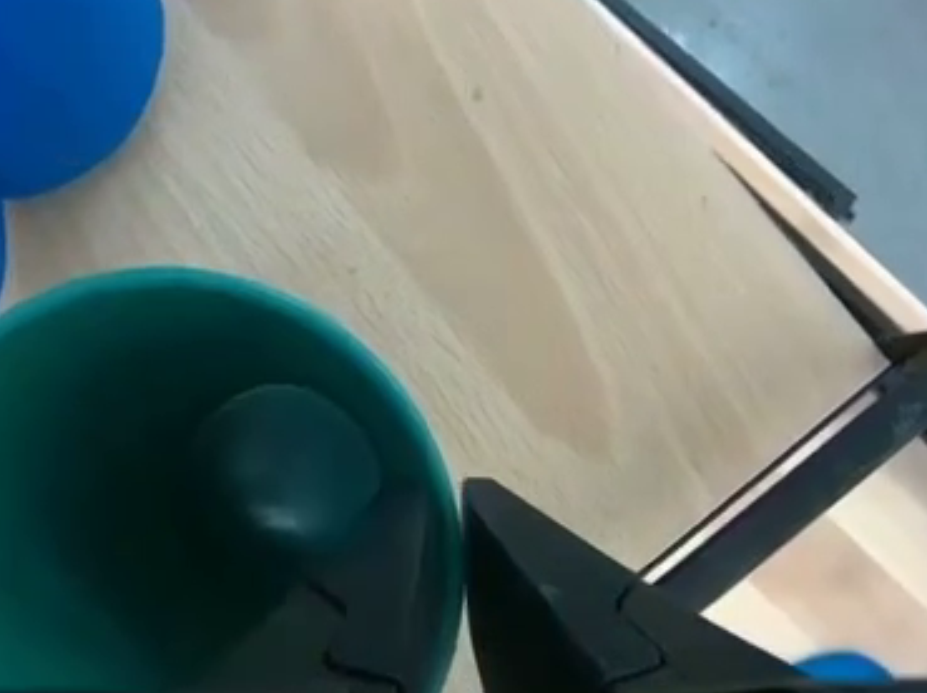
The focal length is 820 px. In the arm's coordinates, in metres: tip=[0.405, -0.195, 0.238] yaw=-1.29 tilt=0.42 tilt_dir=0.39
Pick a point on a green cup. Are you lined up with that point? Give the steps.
Green cup: pixel (54, 578)
Where the gripper would land: (443, 468)
Offset right in the picture ~ -0.062 m
Offset up in the picture ~ -0.012 m
Picture right, in the arm's axes = (cos(yaw), sin(yaw)) = (cos(-1.29), sin(-1.29)) = (0.277, -0.961)
Picture up, in the arm's axes = (-sin(yaw), cos(yaw)) = (0.961, 0.277)
Move = offset right * picture right + offset up * picture up = -0.062 * (0.277, -0.961) + (-0.012) * (0.961, 0.277) = (-0.029, 0.056) m
New position = tip + move = (0.405, -0.195) + (-0.029, 0.056) = (0.376, -0.139) m
Length of the move = sqrt((-0.029)**2 + 0.056**2) = 0.063 m
Lined up (within 0.02 m)? 0.063 >= 0.02, so no
